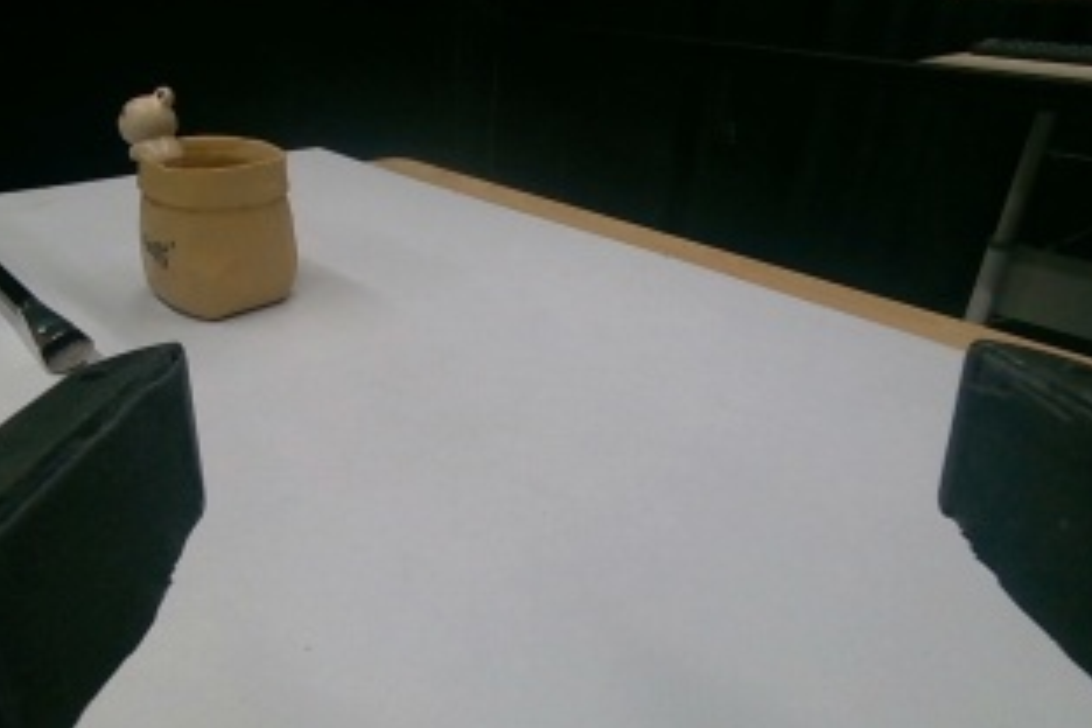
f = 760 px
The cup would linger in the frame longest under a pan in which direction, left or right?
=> left
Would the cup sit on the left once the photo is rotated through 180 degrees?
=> no
